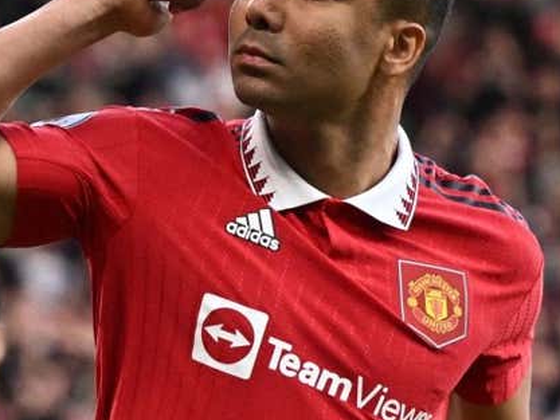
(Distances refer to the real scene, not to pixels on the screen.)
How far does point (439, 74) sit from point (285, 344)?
3212 centimetres

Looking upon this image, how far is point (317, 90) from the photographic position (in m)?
8.51

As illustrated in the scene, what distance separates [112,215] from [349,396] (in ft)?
1.64

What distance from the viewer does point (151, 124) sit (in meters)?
8.62

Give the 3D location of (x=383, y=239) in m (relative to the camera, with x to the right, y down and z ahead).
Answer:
(0.18, 0.05, 8.73)

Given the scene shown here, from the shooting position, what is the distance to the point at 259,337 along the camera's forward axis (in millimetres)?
8366

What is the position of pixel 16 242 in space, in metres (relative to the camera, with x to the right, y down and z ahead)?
(-0.44, 0.05, 8.46)

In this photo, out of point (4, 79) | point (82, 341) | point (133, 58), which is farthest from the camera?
point (133, 58)

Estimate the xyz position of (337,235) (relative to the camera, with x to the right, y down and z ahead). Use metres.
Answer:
(0.10, 0.04, 8.62)

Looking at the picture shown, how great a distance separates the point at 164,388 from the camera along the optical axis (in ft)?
27.5

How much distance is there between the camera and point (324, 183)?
28.7 ft

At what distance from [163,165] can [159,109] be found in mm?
242

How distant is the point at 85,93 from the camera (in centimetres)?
3475

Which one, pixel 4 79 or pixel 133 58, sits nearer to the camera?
pixel 4 79

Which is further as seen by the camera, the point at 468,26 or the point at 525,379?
the point at 468,26

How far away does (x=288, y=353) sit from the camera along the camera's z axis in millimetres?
8374

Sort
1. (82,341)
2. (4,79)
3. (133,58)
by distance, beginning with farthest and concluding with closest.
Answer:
(133,58), (82,341), (4,79)

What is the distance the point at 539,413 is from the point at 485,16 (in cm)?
936

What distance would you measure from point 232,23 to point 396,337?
23.8 inches

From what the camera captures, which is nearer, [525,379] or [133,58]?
[525,379]

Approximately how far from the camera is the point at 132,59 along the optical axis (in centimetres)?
3694

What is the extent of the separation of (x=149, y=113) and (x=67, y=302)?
2311cm

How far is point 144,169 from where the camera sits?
851cm
